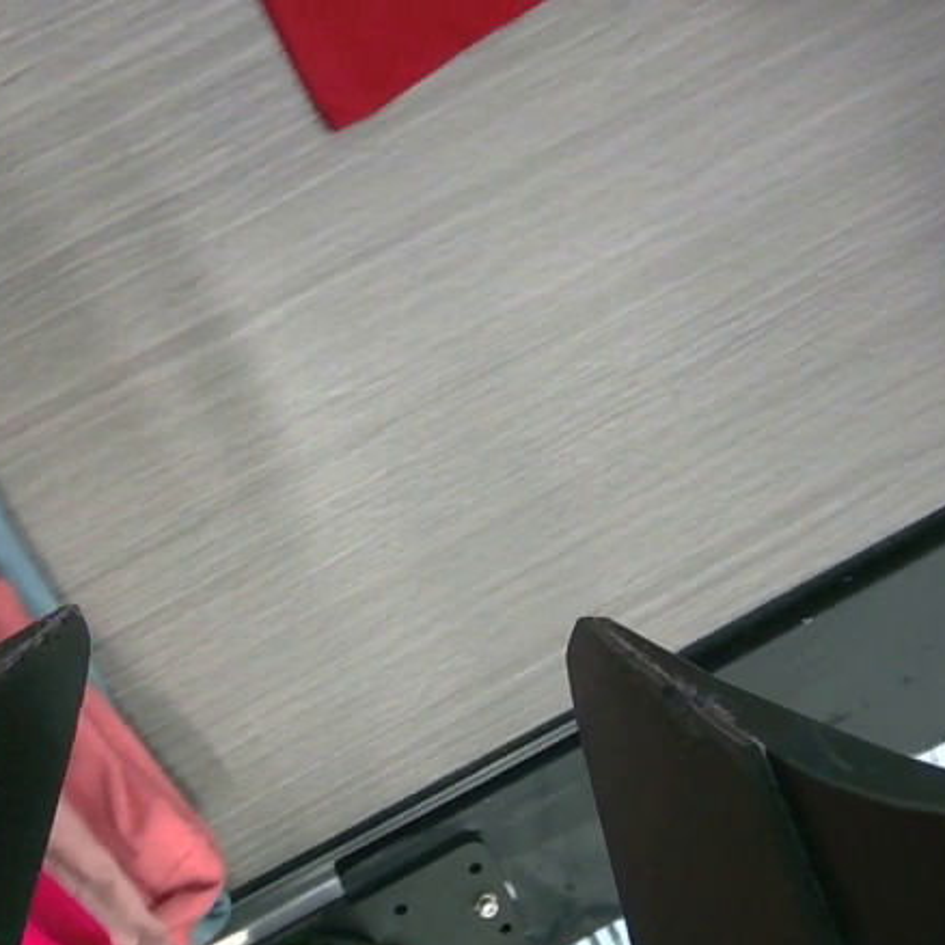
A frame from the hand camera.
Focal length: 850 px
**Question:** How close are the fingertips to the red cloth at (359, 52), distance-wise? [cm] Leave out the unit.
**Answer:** 25.5

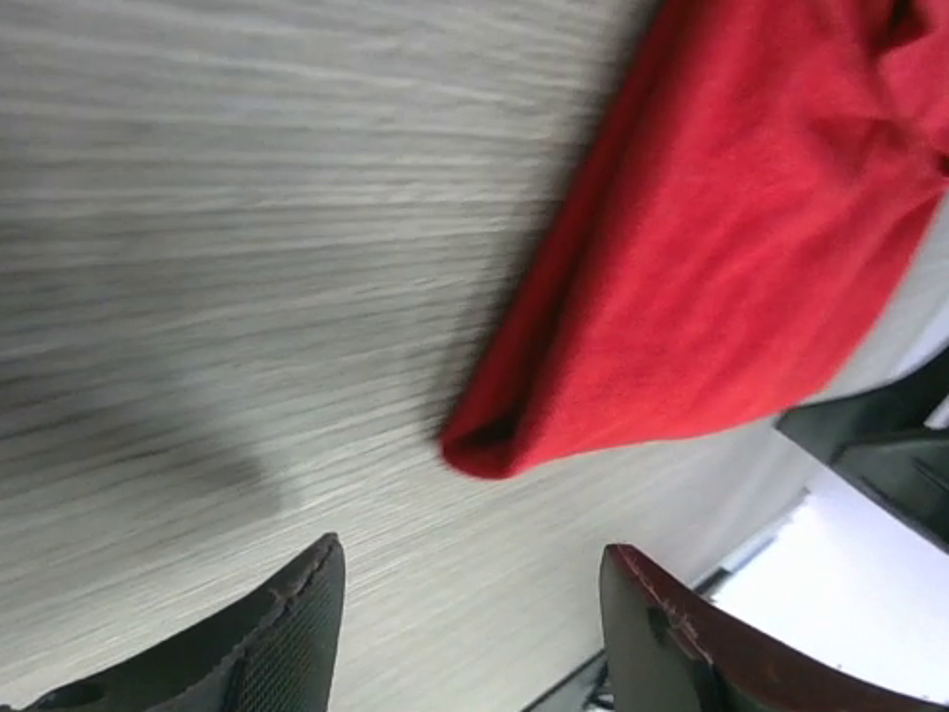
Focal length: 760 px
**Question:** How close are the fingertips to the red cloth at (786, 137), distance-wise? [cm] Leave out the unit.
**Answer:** 11.2

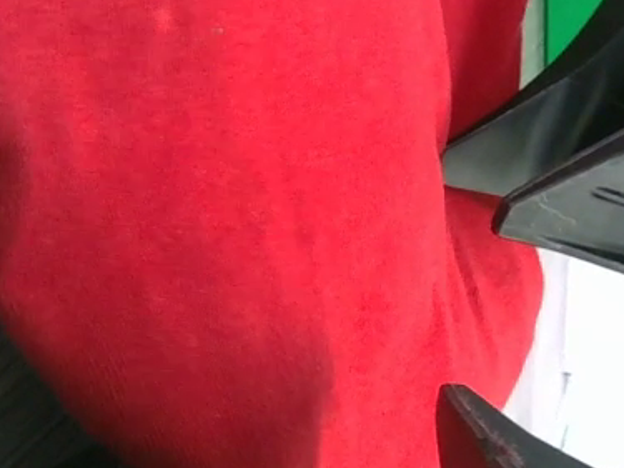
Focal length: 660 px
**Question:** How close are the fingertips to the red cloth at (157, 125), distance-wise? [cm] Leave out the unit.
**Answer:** 7.1

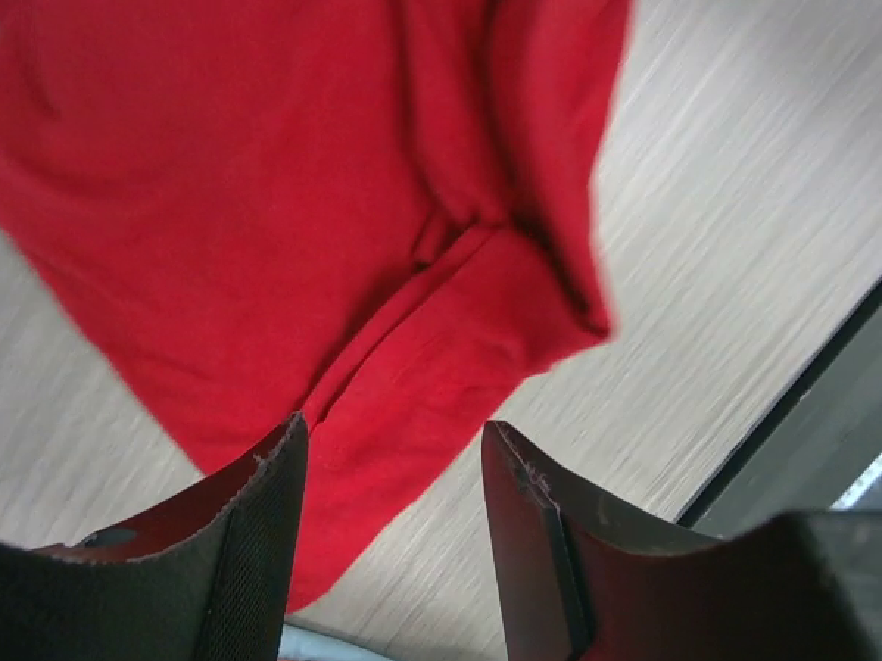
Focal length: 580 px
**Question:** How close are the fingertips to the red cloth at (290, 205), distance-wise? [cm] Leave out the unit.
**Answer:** 15.6

